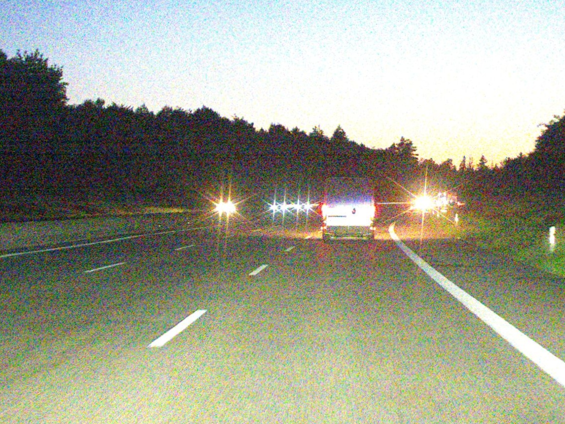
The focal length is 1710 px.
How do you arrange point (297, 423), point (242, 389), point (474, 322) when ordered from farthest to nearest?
point (474, 322)
point (242, 389)
point (297, 423)

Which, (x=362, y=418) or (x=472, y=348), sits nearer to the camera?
(x=362, y=418)

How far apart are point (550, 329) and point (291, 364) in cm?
544

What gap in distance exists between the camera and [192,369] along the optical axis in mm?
15173

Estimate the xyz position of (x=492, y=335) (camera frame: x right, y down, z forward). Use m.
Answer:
(2.38, 1.39, 19.37)

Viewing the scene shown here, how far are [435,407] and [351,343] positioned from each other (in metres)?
5.66

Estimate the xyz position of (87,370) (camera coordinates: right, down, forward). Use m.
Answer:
(-1.70, 1.38, 15.07)

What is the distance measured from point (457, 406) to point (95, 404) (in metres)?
2.70

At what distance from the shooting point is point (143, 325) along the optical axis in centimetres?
2027

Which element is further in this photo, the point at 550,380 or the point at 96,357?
the point at 96,357

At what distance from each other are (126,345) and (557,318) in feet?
24.0

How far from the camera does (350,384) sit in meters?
14.3

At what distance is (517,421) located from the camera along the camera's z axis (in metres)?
11.8

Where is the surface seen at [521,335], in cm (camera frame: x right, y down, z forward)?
(274, 141, 1957)

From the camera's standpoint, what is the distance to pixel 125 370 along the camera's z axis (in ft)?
49.4

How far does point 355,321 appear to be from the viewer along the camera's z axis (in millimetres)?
21540

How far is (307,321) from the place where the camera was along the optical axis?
70.4 ft

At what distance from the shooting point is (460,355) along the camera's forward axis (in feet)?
55.9

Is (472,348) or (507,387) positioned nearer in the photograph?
(507,387)

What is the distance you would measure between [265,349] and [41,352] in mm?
2250

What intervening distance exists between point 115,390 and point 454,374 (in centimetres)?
320

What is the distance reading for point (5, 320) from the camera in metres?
21.0

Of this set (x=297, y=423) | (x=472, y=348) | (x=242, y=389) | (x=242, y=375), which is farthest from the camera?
(x=472, y=348)
